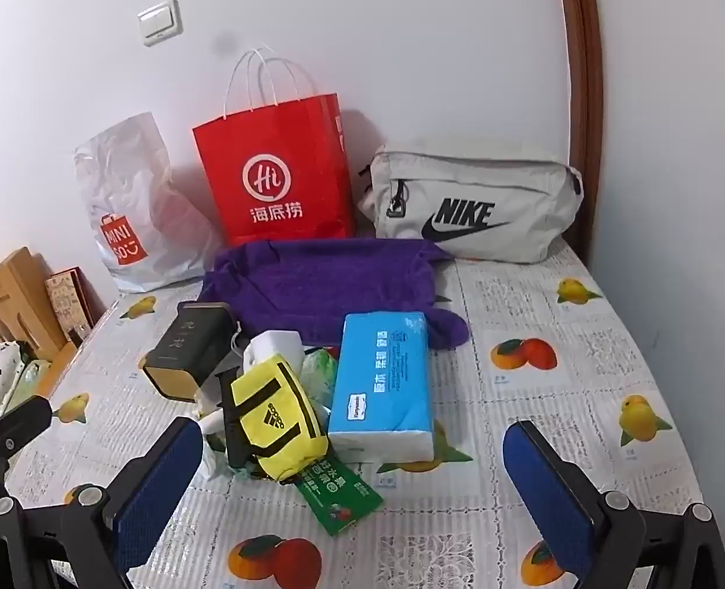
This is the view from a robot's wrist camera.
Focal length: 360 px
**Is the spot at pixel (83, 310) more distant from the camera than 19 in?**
yes

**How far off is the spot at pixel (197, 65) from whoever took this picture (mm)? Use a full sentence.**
Measured from the camera, the spot at pixel (197, 65) is 538 mm away.

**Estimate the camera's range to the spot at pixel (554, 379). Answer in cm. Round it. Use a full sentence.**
The spot at pixel (554, 379) lies at roughly 35 cm from the camera.

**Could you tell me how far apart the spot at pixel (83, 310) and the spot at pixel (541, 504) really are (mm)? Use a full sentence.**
A straight line from the spot at pixel (83, 310) to the spot at pixel (541, 504) would be 1108 mm long.

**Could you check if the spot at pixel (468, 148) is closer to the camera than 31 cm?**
no

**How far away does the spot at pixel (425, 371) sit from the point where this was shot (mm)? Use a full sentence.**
The spot at pixel (425, 371) has a depth from the camera of 319 mm.

